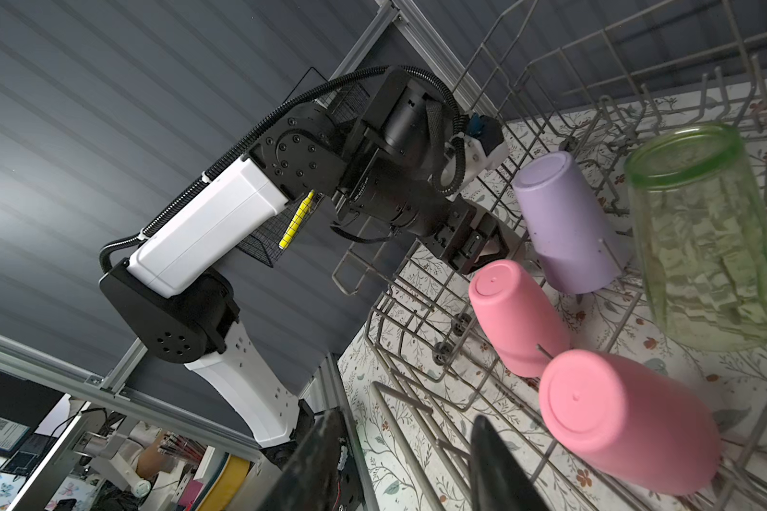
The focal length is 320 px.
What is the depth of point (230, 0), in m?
0.64
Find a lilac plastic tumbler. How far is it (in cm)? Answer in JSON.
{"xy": [571, 233], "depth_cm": 31.3}
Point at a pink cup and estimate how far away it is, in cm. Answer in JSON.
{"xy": [632, 421], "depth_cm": 18.3}
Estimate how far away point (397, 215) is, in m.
0.32
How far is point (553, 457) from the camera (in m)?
0.33
